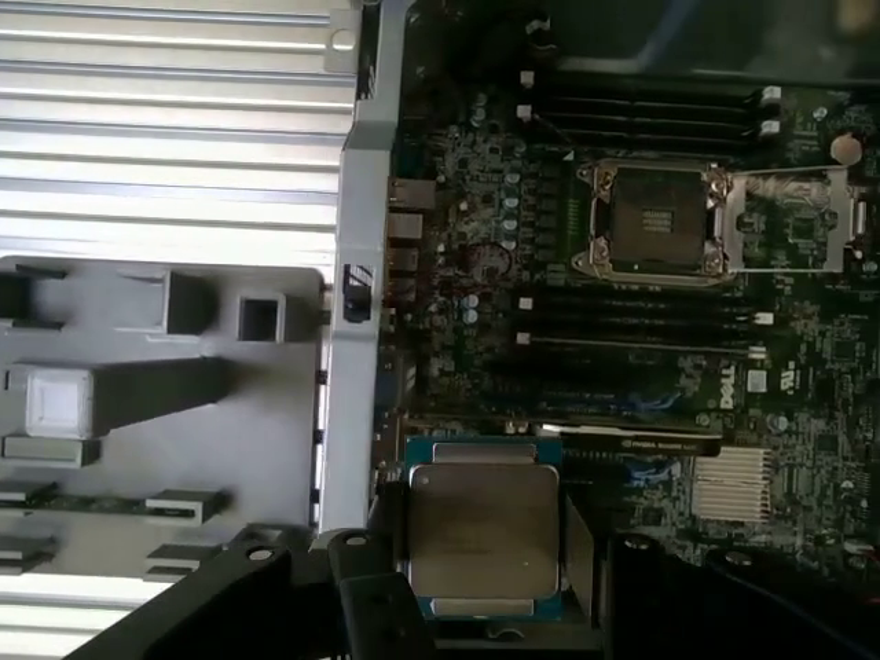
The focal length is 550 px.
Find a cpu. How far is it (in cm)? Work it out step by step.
Pixel: (480, 528)
Opposite edges: (484, 436), (484, 616)
Size in the image = 616 − 436 = 180 px
True size ≈ 5.1 cm
Depth = focal length × true size / size in the image = 550 × 5.1 / 180 = 15.6 cm
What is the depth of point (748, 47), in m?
0.302
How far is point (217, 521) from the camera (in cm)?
35.5
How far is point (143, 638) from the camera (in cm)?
7.6
